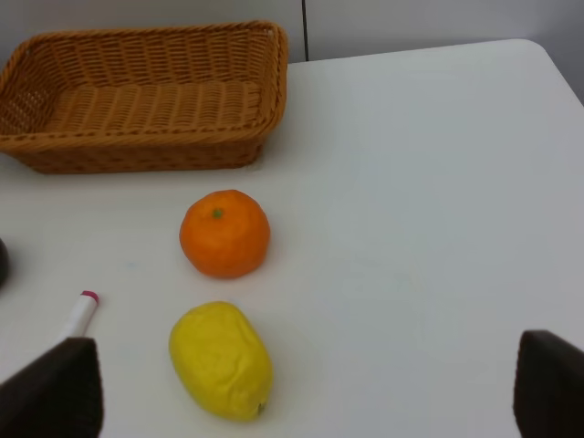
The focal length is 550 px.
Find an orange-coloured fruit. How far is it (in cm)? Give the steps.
Pixel: (225, 227)
Edge pixels: (185, 255), (264, 215)
Apparent span = √((264 − 185)² + (255 − 215)²) = 89 px
Physical span ≈ 6.9 cm
Distance from the camera = focal length × physical span ÷ apparent span = 550 × 6.9 ÷ 89 = 42.6 cm
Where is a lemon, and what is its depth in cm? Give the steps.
Pixel: (222, 362)
Edge pixels: (189, 312), (257, 415)
Apparent span = √((257 − 189)² + (415 − 312)²) = 123 px
Physical span ≈ 8.1 cm
Distance from the camera = focal length × physical span ÷ apparent span = 550 × 8.1 ÷ 123 = 36.2 cm
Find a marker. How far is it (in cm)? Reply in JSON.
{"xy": [76, 328], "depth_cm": 42.3}
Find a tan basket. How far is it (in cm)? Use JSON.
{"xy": [165, 98], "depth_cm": 63.2}
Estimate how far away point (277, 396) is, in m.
0.381
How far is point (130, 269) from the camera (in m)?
0.469
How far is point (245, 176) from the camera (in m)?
0.538
